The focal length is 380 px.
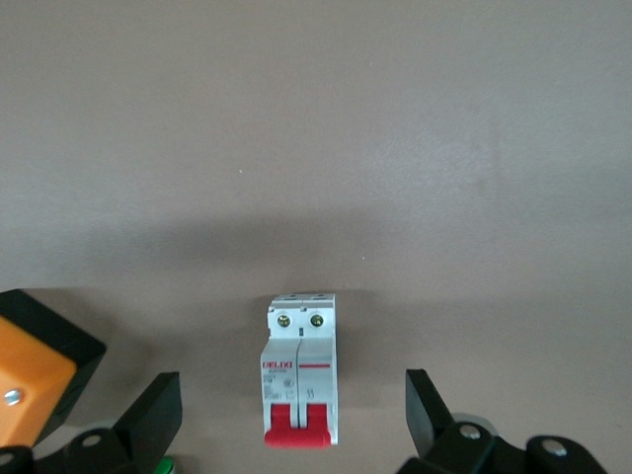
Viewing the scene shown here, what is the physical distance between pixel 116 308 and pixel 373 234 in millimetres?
180

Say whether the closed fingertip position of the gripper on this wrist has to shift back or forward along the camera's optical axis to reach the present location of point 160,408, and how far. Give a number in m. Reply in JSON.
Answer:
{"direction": "back", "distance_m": 0.035}

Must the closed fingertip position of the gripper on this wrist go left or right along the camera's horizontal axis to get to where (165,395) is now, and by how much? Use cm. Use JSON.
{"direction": "left", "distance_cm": 4.3}

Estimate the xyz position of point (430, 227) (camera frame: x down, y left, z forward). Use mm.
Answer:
(-7, -70, 240)

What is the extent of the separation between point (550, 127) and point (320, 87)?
0.14m

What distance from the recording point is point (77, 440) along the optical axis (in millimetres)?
103

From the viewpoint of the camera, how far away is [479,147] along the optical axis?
0.766ft

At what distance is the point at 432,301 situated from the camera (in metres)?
0.24

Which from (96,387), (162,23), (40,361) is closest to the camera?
(40,361)

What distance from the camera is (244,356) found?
0.26 metres

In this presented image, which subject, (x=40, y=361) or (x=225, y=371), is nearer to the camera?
(x=40, y=361)

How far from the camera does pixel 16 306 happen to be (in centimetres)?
24.4

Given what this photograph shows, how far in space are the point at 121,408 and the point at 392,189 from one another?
237mm

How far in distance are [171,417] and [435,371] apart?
0.17 metres

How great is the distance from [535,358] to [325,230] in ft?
0.52

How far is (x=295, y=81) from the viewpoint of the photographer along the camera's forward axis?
23.7 cm

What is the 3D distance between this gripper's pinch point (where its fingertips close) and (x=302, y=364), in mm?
22

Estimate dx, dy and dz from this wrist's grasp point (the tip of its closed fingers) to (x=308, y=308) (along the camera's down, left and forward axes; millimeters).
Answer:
(-22, -6, 43)

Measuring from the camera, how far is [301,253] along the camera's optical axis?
0.25 metres

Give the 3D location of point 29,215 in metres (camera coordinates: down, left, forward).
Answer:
(-0.015, 0.195, 0.255)

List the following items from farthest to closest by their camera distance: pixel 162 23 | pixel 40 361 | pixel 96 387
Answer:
pixel 96 387 → pixel 162 23 → pixel 40 361

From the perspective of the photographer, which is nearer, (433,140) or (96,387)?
(433,140)

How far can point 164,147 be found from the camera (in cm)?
24.5

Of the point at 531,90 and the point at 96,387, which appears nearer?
the point at 531,90

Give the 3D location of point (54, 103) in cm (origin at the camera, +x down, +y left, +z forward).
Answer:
(-8.8, 17.2, 24.7)

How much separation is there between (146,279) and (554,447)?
9.33 inches

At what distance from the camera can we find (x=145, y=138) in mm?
246
